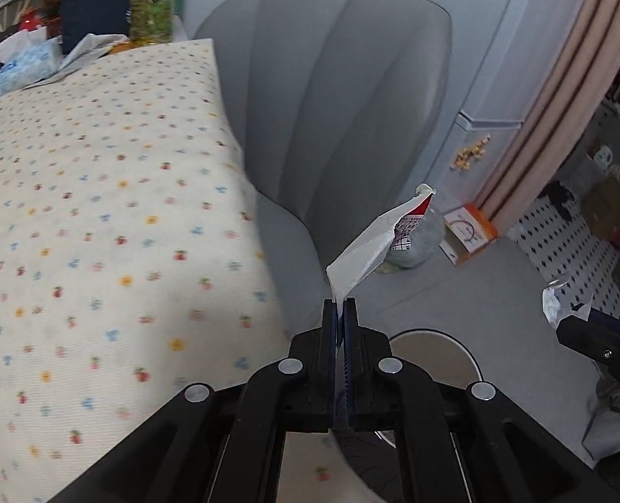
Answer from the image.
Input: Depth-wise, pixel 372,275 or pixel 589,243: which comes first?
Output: Pixel 372,275
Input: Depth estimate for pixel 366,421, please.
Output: Approximately 2.6 inches
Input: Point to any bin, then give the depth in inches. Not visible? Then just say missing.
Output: 439,354, 21.3 inches
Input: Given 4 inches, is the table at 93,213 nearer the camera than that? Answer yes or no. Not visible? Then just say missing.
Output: No
